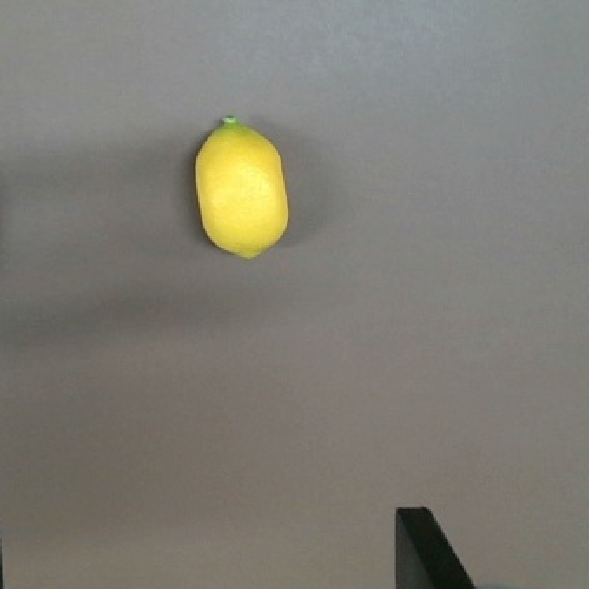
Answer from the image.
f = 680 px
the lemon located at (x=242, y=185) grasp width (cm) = 5.4
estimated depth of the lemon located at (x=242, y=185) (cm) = 42.0
